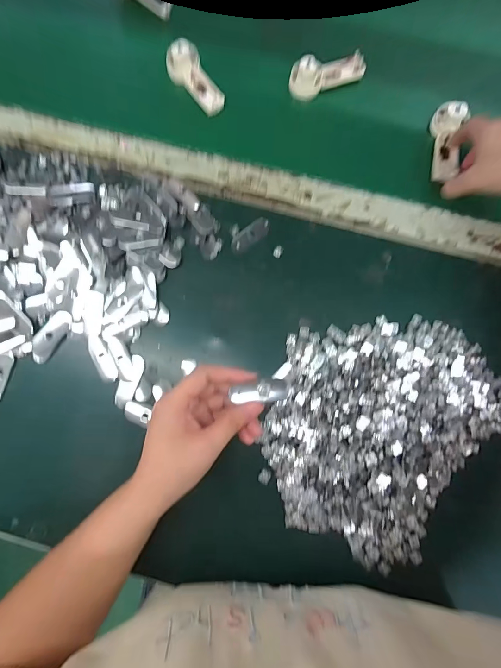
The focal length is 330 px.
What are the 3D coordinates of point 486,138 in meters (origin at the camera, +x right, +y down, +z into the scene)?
(0.222, -0.184, 0.315)

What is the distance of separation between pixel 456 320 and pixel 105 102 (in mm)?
922

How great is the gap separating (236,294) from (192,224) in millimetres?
95

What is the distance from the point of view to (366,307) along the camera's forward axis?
0.362m

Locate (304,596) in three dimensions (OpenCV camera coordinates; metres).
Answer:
(0.045, 0.216, 0.275)

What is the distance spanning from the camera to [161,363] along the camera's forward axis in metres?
0.355

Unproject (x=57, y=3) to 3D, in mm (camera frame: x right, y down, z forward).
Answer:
(-387, -661, 670)

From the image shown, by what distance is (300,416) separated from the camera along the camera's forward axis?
1.113 feet

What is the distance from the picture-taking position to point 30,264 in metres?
0.355

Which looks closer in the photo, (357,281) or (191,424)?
(191,424)

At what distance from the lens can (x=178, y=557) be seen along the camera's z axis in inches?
15.73

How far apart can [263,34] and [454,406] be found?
1.728 ft

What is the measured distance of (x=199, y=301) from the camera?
36.7cm

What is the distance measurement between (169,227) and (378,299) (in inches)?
9.71

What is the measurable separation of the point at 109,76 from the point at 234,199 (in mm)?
691

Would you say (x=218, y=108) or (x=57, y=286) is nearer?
(x=57, y=286)

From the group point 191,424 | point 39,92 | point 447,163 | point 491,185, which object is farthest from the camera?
point 39,92

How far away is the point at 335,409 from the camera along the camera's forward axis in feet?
1.100

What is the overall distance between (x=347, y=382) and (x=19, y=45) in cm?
87.5

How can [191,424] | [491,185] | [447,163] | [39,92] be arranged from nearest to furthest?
1. [191,424]
2. [491,185]
3. [447,163]
4. [39,92]

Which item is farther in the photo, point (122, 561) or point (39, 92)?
point (39, 92)

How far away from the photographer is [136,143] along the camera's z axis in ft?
1.309

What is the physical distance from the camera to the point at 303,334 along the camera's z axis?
0.358m
